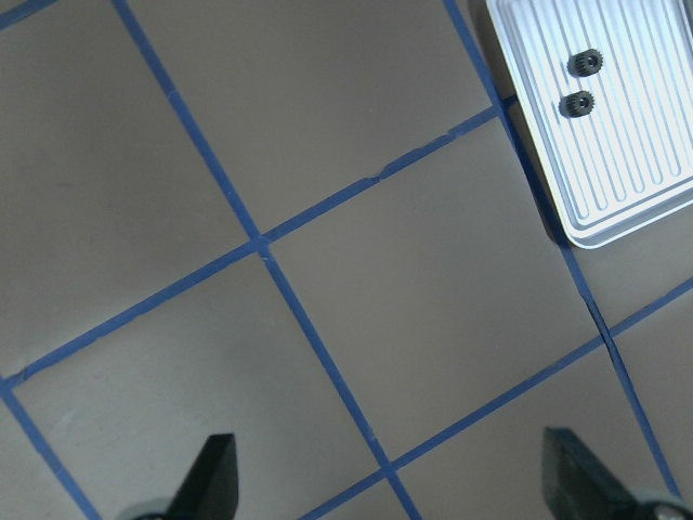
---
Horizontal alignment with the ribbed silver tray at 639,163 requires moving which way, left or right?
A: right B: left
A: right
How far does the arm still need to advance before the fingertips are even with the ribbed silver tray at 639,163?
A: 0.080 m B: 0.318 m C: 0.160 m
B: 0.318 m
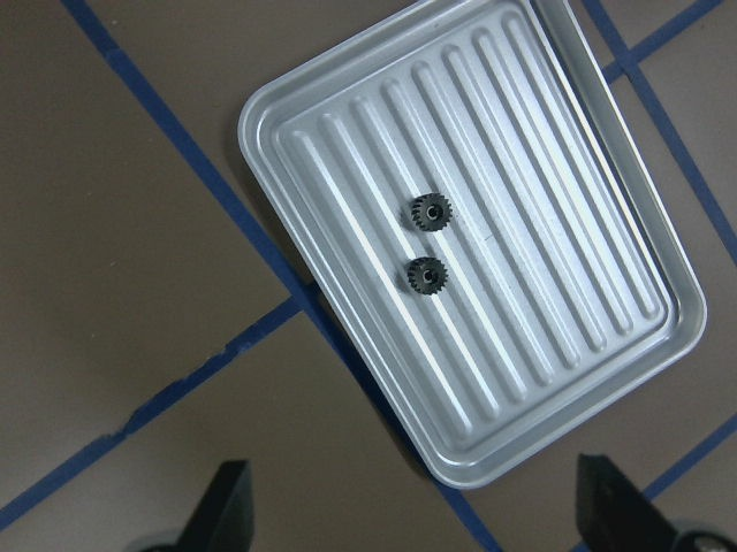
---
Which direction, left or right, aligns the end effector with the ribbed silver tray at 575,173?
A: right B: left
A: right
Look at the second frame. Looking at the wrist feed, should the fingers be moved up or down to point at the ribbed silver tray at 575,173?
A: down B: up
B: up
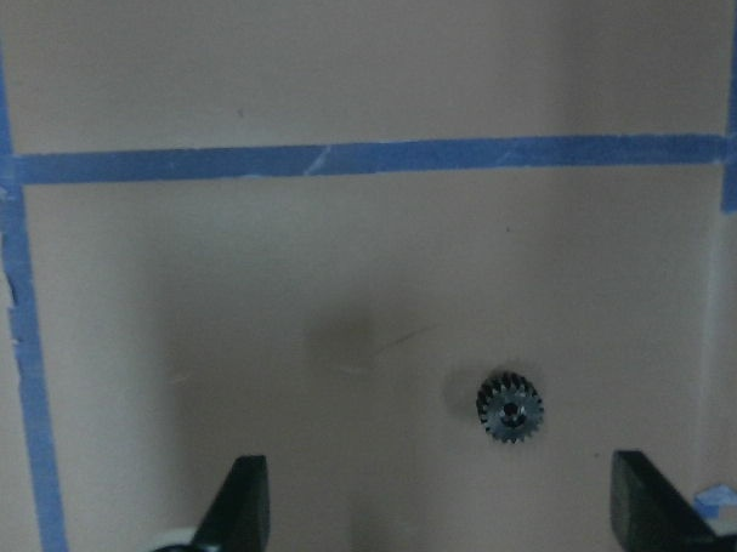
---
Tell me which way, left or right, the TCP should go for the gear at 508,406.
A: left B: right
B: right
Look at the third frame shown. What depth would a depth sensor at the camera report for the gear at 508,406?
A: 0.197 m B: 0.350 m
A: 0.197 m
